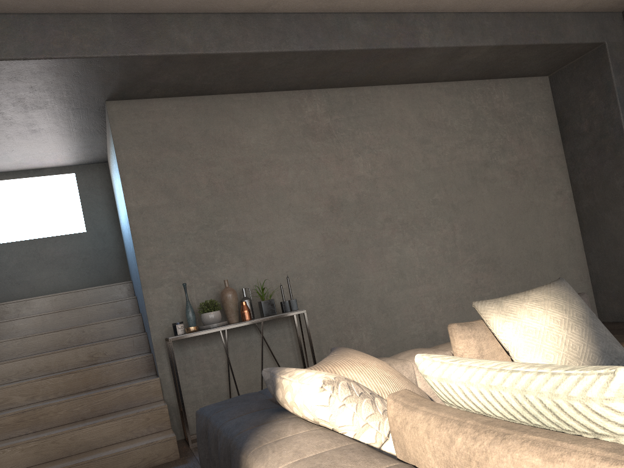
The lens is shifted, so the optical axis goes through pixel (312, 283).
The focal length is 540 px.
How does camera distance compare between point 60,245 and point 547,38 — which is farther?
point 60,245

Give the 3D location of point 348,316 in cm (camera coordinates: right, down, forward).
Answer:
(33, 30, 485)

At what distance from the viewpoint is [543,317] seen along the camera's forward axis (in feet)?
7.50

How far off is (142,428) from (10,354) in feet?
5.30

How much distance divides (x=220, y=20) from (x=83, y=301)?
119 inches

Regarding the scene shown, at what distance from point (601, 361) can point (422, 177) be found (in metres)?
3.31

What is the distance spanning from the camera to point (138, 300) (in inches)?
199

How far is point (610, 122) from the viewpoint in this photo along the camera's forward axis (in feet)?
17.4

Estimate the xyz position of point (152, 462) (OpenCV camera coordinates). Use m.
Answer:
(-1.08, 1.21, 3.63)

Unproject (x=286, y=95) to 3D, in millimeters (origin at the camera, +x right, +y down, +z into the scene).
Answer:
(-232, -1683, 4818)

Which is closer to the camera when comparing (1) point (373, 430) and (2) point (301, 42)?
(1) point (373, 430)

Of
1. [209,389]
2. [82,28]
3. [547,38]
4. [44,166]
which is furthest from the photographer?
[44,166]

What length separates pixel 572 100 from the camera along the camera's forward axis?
567cm

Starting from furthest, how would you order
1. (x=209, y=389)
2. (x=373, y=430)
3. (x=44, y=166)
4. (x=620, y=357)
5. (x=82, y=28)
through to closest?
(x=44, y=166) > (x=209, y=389) > (x=82, y=28) > (x=620, y=357) > (x=373, y=430)

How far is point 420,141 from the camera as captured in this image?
5.26m

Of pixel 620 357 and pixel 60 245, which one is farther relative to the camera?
pixel 60 245

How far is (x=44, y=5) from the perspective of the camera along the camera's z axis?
11.2 feet

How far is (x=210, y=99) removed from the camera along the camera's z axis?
4.58 m

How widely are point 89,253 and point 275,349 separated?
2.49 m

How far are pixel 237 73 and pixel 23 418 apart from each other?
306 centimetres

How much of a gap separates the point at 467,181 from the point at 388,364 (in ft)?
12.3

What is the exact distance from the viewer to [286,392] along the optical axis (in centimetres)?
159

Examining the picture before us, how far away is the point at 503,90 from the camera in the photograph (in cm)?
567
